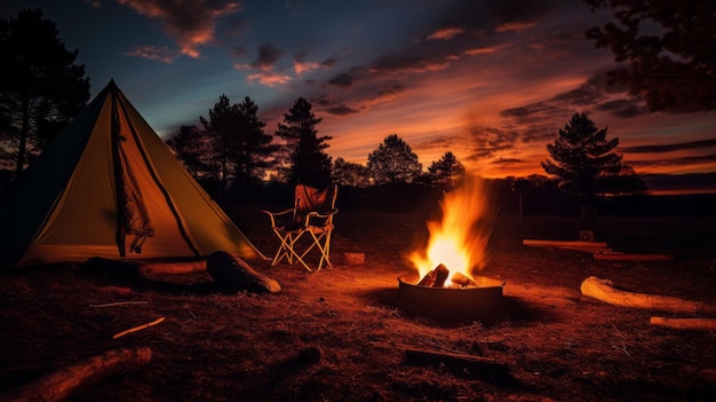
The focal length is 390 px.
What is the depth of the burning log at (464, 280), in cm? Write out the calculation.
Opposite edges: (450, 277), (476, 286)
True size ≈ 29.3 cm
Apparent size = sqrt((476 - 450)^2 + (286 - 277)^2) = 28 px
Depth = focal length * true size / apparent size = 390 * 29.3 / 28 = 408.1 cm
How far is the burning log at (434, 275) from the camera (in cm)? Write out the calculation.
Opposite edges: (419, 285), (444, 264)
True size ≈ 34.5 cm
Apparent size = sqrt((444 - 419)^2 + (285 - 264)^2) = 33 px
Depth = focal length * true size / apparent size = 390 * 34.5 / 33 = 407.7 cm
